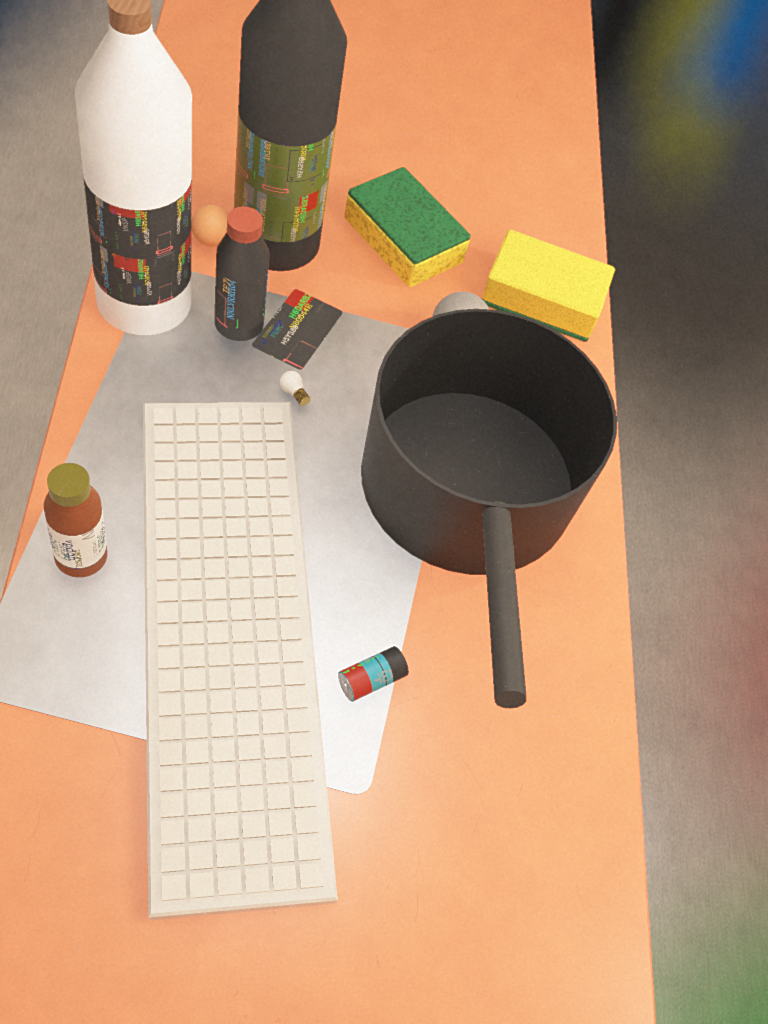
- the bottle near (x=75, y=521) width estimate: 41 mm.
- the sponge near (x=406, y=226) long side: 122 mm.
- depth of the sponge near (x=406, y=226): 1105 mm.
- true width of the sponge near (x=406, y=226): 81 mm.
